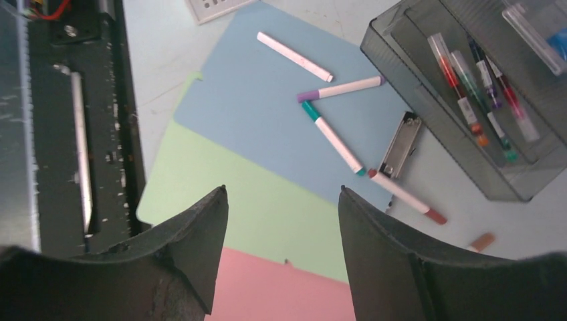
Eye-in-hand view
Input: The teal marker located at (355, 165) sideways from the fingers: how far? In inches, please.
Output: right by 3.6 inches
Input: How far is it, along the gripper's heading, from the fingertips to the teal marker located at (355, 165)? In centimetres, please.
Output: 14.5 centimetres
